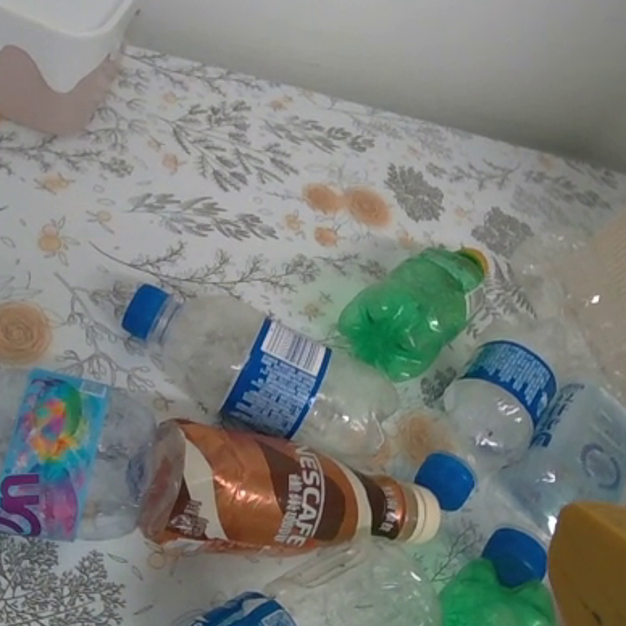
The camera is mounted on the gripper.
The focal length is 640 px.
Tell me how much farther the gripper must advance to line up with the label at (52,450). Give it in mm. Roughly is fine. -> 151
Based on this wrist cam shot, is the label at (52,450) left of where the TCP is now? -> yes
